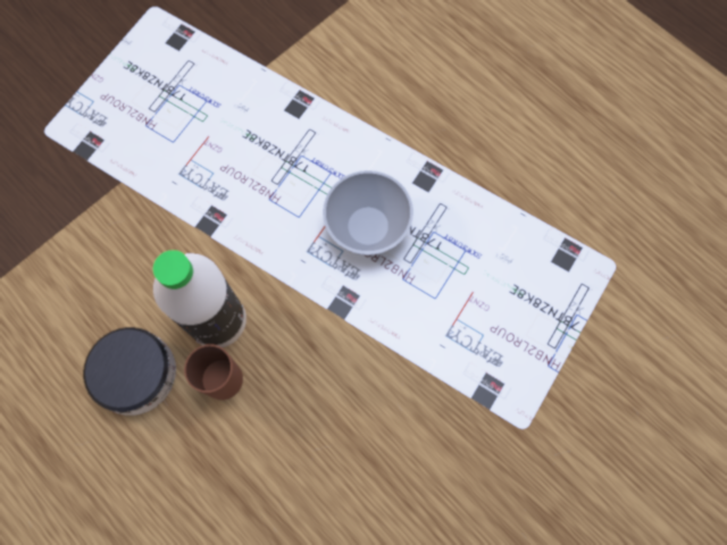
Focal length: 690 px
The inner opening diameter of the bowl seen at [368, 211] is 0.088 meters.
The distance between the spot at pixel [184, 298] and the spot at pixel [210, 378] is 0.148 meters.
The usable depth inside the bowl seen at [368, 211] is 0.040 meters.
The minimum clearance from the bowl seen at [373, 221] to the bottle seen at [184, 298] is 0.113 meters.
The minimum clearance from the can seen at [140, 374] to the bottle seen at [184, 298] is 0.025 meters.
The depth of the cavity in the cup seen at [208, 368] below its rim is 0.062 meters.
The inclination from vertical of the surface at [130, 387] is 90°.
